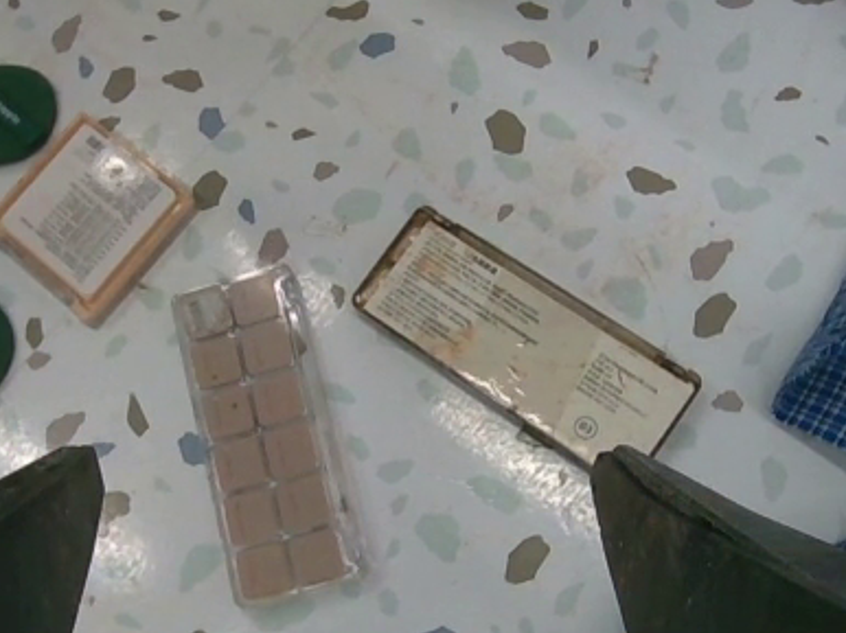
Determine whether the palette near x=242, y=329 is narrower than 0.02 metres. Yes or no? no
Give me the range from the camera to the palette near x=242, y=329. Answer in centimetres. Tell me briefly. From where the picture was taken, the palette near x=242, y=329 is about 34.9 centimetres away.
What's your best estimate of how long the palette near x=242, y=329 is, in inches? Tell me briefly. The estimate for the length of the palette near x=242, y=329 is 5.0 inches.
